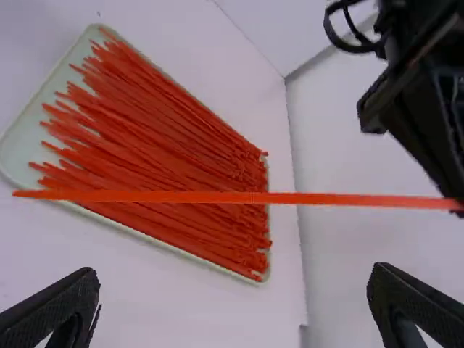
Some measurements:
26 centimeters forward along the gripper axis — would that still leave it short of the tray at (22, 156)? (yes/no)
No
Please say if the tray at (22, 156) is on the left or right of the tool.
I'm going with left.
